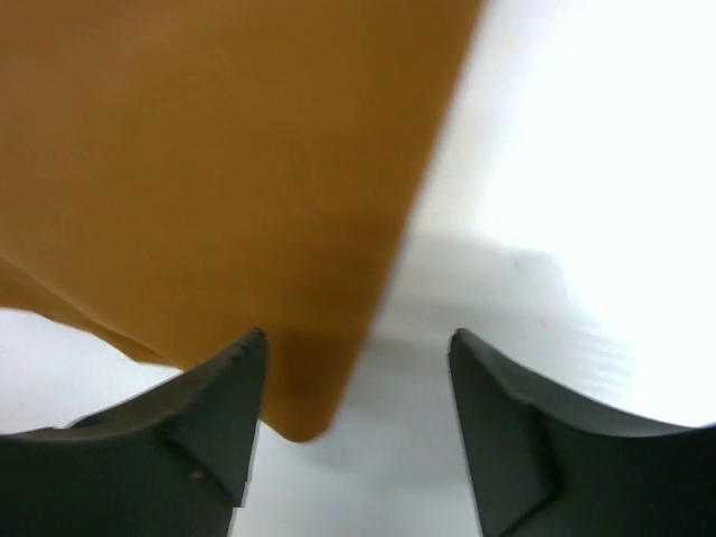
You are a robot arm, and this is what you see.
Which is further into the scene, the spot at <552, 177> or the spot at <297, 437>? spot at <297, 437>
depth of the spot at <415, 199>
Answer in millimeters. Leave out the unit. 182
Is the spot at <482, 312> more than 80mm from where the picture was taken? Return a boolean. true
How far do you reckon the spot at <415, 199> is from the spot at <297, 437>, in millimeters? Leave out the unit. 123
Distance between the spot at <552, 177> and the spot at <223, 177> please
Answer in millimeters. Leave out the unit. 138
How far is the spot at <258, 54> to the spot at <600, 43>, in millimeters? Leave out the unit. 136
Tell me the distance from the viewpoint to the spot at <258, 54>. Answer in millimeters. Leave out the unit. 184
